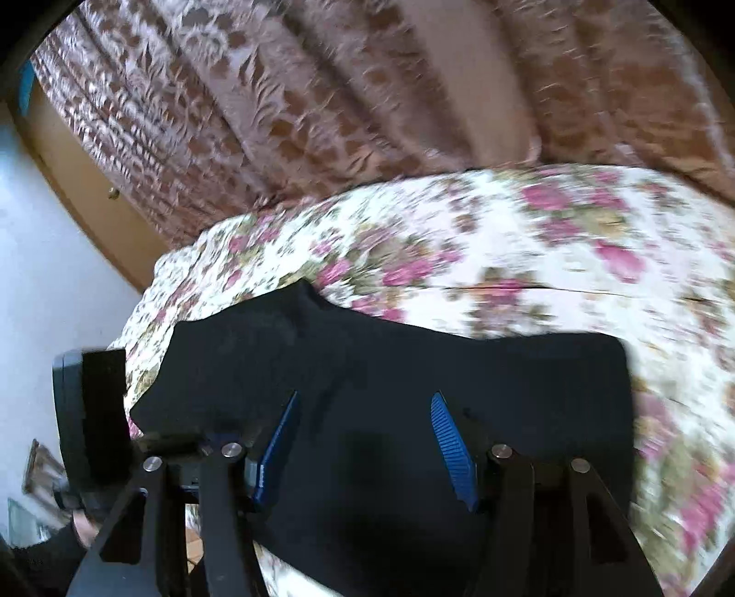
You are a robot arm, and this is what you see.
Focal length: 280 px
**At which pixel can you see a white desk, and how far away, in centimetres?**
This image doesn't seem to have a white desk in it.

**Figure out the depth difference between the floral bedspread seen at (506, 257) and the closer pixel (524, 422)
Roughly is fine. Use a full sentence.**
The range offset of the floral bedspread seen at (506, 257) beyond pixel (524, 422) is 12 centimeters.

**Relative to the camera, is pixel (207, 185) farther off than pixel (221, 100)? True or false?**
true

